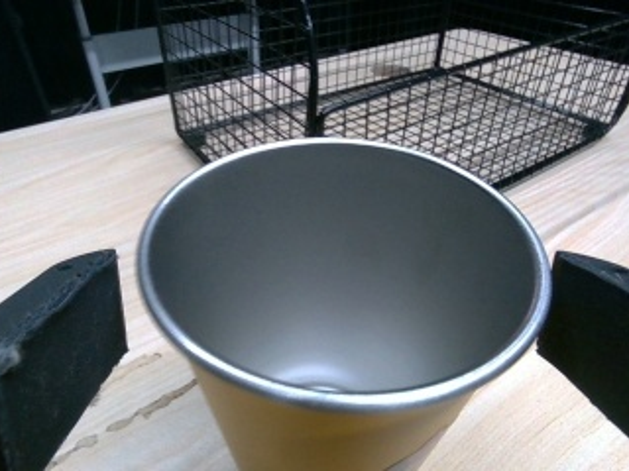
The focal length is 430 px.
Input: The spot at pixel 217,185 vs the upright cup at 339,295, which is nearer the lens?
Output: the spot at pixel 217,185
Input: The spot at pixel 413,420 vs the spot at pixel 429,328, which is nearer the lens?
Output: the spot at pixel 413,420
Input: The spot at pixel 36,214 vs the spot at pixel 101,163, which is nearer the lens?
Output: the spot at pixel 36,214
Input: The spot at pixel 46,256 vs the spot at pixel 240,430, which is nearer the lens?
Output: the spot at pixel 240,430
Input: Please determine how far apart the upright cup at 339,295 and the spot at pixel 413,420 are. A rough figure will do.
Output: 82 millimeters
